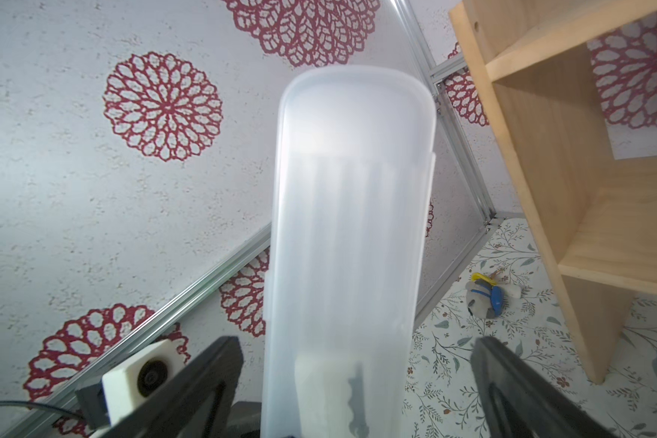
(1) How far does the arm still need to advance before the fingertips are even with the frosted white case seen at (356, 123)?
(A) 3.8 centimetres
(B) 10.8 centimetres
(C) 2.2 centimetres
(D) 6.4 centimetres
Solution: D
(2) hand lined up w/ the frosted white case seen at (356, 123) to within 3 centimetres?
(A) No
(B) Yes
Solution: A
